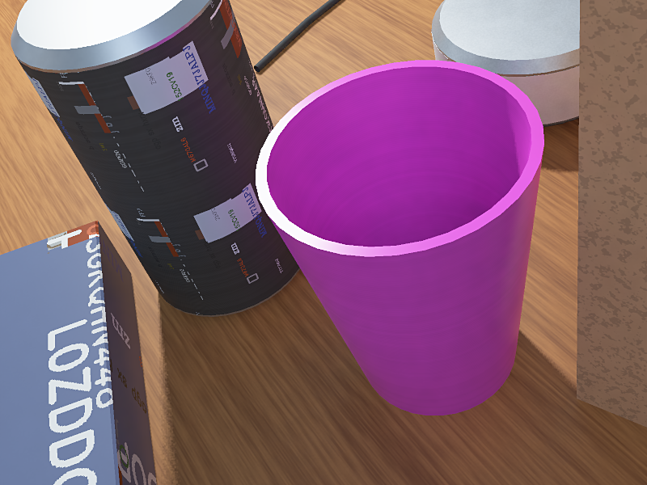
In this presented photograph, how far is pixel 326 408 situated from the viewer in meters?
0.26

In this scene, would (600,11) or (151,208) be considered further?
(151,208)

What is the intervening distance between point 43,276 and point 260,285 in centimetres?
8.0

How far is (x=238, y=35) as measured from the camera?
246 mm

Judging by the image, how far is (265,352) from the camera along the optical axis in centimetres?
28.5

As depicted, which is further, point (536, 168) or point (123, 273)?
point (123, 273)

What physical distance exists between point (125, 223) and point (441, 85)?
0.383 ft

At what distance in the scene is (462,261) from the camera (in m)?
0.18

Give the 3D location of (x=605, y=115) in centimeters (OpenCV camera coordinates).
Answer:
(5.8, -2.6, 16.0)

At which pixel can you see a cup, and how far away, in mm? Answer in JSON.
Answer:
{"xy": [404, 188], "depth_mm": 254}

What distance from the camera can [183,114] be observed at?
232mm

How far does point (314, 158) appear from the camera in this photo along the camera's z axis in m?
0.23

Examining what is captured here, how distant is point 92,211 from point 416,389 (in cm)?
19.3

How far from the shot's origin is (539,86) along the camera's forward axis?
1.020 feet

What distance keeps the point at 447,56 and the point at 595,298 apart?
0.510ft

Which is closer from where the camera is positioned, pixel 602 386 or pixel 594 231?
pixel 594 231

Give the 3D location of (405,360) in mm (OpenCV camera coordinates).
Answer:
(23, 34, 222)

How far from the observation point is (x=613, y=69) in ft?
0.50
